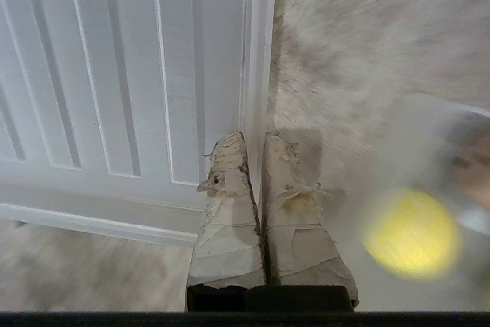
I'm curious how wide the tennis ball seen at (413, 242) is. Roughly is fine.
Roughly 6 centimeters.

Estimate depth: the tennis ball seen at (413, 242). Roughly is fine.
About 20 centimeters from the camera.

